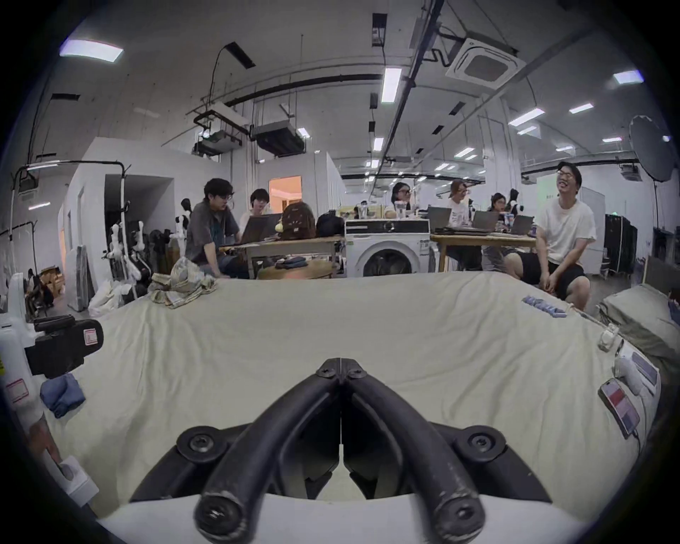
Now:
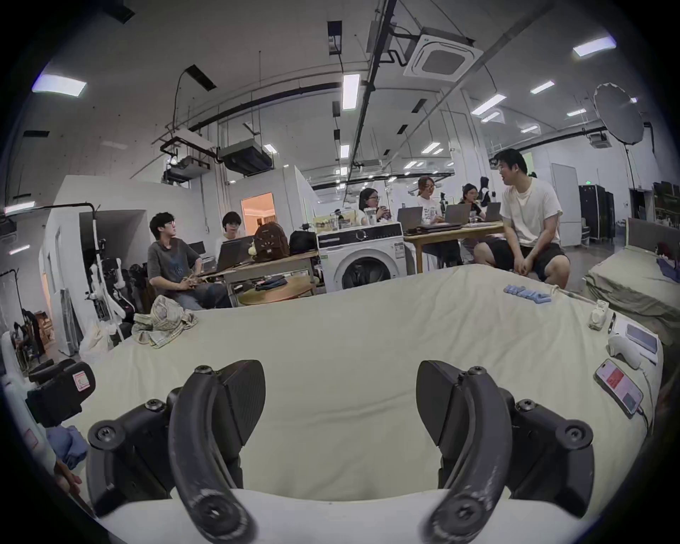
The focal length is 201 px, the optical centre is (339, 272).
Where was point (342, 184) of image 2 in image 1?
[371, 177]
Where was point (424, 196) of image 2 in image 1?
[454, 199]
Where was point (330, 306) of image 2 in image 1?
[349, 291]
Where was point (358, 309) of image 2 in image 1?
[380, 296]
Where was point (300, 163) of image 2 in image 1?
[331, 151]
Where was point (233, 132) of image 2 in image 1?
[269, 112]
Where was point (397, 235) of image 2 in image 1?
[424, 232]
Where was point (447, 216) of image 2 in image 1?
[473, 222]
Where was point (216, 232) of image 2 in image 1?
[241, 208]
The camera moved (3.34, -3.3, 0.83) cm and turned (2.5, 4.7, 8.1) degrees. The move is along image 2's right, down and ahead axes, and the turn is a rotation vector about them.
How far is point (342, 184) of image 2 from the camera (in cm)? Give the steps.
Match in image 1: (371, 177)
Lens distortion: too large to triangulate
Depth ≈ 727.6 cm
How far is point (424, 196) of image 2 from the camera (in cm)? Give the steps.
Match in image 1: (454, 199)
Lens distortion: too large to triangulate
Depth ≈ 204.1 cm
